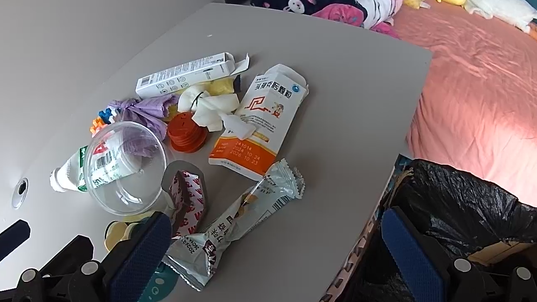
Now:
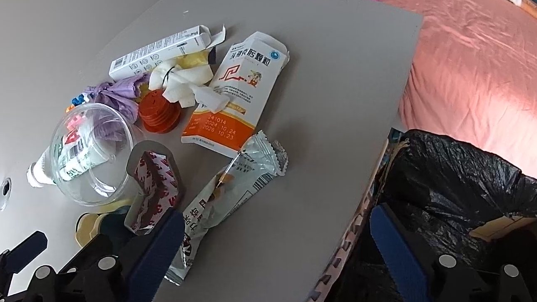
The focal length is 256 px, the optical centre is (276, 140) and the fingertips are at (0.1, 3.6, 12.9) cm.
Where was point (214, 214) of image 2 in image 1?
[237, 229]
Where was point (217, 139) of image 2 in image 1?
[243, 163]
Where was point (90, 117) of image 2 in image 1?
[119, 132]
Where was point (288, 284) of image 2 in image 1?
[298, 295]
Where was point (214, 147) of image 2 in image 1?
[240, 170]
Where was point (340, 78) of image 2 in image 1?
[353, 112]
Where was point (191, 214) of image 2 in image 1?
[219, 228]
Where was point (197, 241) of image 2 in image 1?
[220, 252]
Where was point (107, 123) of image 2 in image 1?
[137, 140]
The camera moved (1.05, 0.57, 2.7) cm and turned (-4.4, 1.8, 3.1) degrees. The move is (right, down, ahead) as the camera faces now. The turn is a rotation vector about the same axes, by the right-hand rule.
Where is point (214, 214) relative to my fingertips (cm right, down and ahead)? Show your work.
Same point in image 1: (237, 229)
Lens distortion: too large to triangulate
Depth by eye: about 18.8 cm
Right of the camera: about -4.8 cm
Down from the camera: about 5.7 cm
Offset = (right, down, depth) - fingertips = (-4.8, 5.7, 18.8) - (0.1, 3.6, 12.9) = (-4.9, 2.1, 5.9) cm
Would the fingertips close on that exact spot? no
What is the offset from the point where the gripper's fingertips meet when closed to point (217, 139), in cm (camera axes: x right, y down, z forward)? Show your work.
Same point in image 1: (243, 163)
Lens distortion: small
Corrected for the turn = (243, 163) rotated by (4.4, -1.8, -3.1) degrees = (236, 145)
Disparity in x = 236 - 217 = 19 px
Pixels from centre = 236 - 276 = -40 px
Depth = (focal length * move right - pixels from centre * move ahead) / disparity = (256 * 1.05 - (-40) * 2.7) / 19 = (268.8 - (-108)) / 19 = 376.8 / 19 = 19.8 cm
Right of the camera = (x - centre x) * depth / focal length = (217 - 276) * 19.8 / 256 = -4.6 cm
Down from the camera = (y - centre y) * depth / focal length = (139 - 140) * 19.8 / 256 = -0.1 cm
Offset = (right, down, depth) - fingertips = (-4.6, -0.1, 19.8) - (0.1, 3.6, 12.9) = (-4.7, -3.7, 6.9) cm
Would the fingertips close on that exact spot? no
